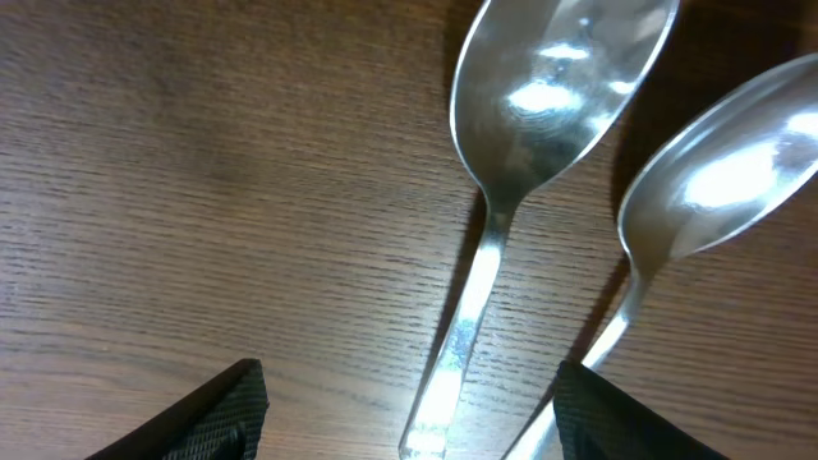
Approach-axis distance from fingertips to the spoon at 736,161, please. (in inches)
about 1.0 inches
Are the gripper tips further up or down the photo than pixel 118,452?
up
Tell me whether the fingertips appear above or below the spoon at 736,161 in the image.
below
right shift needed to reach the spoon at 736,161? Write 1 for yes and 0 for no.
1
